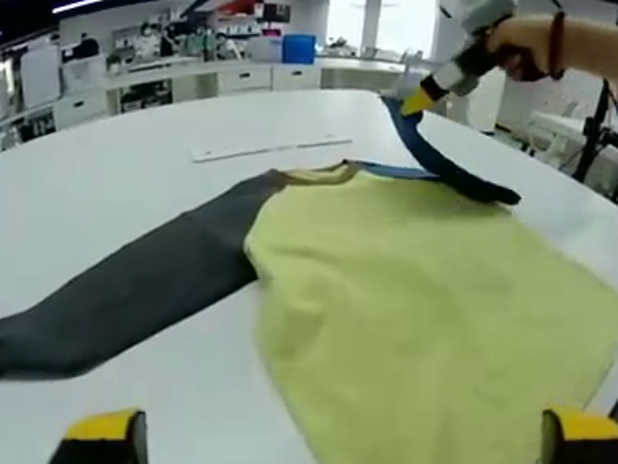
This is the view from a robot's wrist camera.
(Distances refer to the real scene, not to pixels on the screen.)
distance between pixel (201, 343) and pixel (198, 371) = 0.024 m.
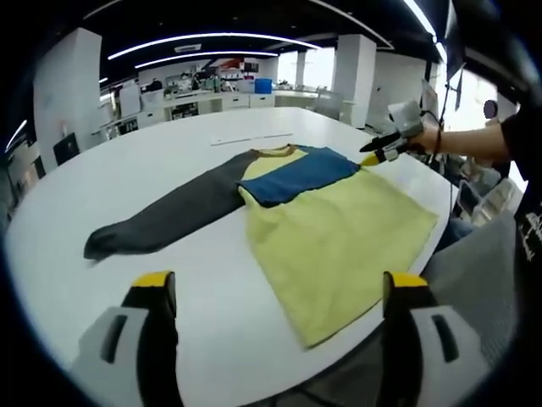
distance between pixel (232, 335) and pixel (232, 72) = 6.759 m.
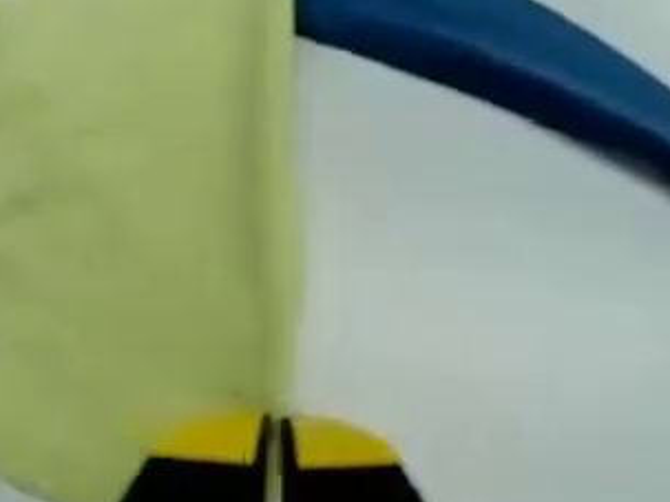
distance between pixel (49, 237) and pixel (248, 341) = 0.093 m.
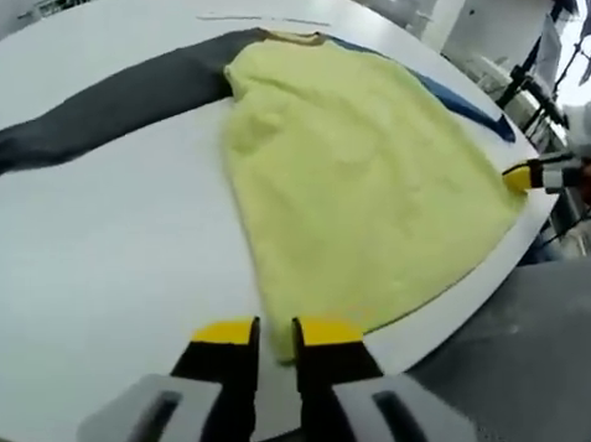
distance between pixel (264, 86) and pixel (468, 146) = 0.284 m.
